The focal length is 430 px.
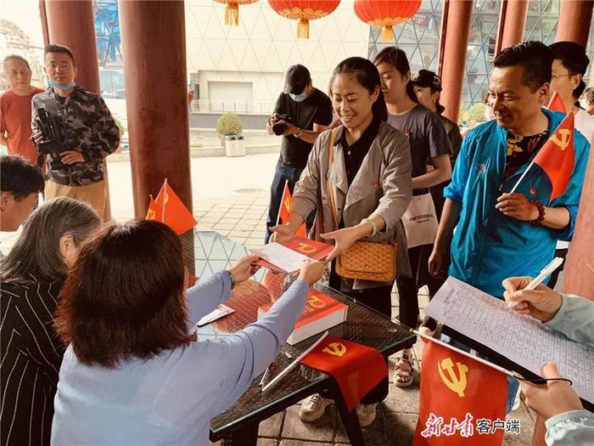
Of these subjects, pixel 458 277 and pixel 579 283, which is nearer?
pixel 579 283

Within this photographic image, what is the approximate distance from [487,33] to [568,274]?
2298cm

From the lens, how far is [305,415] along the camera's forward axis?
2023mm

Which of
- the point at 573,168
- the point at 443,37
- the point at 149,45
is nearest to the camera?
the point at 573,168

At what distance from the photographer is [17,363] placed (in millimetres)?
1186

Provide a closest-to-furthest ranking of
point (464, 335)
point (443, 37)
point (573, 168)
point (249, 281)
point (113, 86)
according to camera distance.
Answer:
point (464, 335) < point (573, 168) < point (249, 281) < point (443, 37) < point (113, 86)

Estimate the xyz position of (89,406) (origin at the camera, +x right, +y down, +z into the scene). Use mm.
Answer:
(-437, 386, 909)

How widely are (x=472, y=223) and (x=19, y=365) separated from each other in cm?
160

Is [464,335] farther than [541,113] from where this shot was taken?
No

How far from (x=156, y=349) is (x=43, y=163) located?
3.00 metres

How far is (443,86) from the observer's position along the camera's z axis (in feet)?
23.8

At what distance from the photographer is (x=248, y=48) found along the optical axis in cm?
2002

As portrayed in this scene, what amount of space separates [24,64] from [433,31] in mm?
20375

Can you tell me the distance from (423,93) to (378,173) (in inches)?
58.8

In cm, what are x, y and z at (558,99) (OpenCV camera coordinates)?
(166, -78, 274)

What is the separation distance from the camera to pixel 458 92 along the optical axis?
23.7 feet

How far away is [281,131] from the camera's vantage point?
3.40 metres

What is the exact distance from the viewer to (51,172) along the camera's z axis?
331 cm

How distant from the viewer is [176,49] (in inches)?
116

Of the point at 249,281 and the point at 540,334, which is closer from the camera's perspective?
the point at 540,334

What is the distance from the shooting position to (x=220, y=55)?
2016 centimetres

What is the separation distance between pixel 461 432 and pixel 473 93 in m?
23.4

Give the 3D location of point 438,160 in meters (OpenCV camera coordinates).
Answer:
(0.78, -0.34, 2.37)
